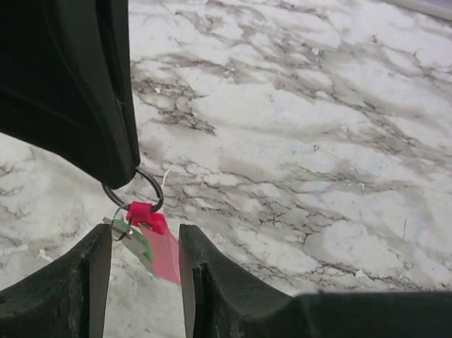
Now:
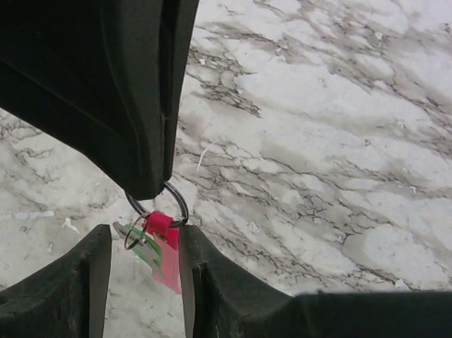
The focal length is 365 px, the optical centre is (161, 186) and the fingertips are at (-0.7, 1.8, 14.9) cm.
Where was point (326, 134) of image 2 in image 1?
[277, 145]
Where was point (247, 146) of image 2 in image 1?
[206, 163]
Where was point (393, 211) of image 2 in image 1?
[346, 207]
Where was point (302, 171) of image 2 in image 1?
[259, 181]
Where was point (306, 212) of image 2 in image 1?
[267, 218]
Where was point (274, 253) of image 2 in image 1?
[241, 260]
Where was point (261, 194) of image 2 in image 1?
[223, 206]
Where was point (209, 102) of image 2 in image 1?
[167, 127]
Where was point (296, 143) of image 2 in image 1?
[251, 155]
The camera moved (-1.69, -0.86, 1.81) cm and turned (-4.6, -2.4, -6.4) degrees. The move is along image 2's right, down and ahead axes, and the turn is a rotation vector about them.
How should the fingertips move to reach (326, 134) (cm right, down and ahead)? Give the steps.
In image 1: (277, 145)
Lens distortion: small
Without the rotation = (277, 145) rotated by (4.6, 2.4, 6.4) degrees = (301, 129)
Shift in x = 301 - 326 = -25 px
Pixels from centre = 301 - 161 = 140 px
Depth = (focal length · move right - pixels from centre · move ahead) / shift = (365 · (-1.69) - 140 · 1.81) / (-25) = (-616.85 - 253.4) / (-25) = -870.25 / (-25) = 34.8 cm
Right of the camera ≈ 15.9 cm
Down from the camera ≈ -5.0 cm
From the fingertips = (right, down, depth) - fingertips = (15.9, -5.0, 34.8) - (-0.7, 1.8, 14.9) = (16.6, -6.8, 19.9) cm
Is that point where the fingertips would close? no
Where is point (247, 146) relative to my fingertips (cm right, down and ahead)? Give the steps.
In image 1: (206, 163)
Lens distortion: small
Without the rotation = (206, 163) rotated by (4.6, 2.4, 6.4) degrees = (226, 139)
Shift in x = 226 - 247 = -21 px
Pixels from centre = 226 - 161 = 65 px
Depth = (focal length · move right - pixels from centre · move ahead) / shift = (365 · (-1.69) - 65 · 1.81) / (-21) = (-616.85 - 117.65) / (-21) = -734.5 / (-21) = 35.0 cm
Right of the camera = (x - centre x) · depth / focal length = (247 - 161) · 35.0 / 365 = 8.2 cm
Down from the camera = (y - centre y) · depth / focal length = (146 - 186) · 35.0 / 365 = -3.8 cm
From the fingertips = (right, down, depth) - fingertips = (8.2, -3.8, 35.0) - (-0.7, 1.8, 14.9) = (8.9, -5.6, 20.1) cm
Is that point where the fingertips would close? no
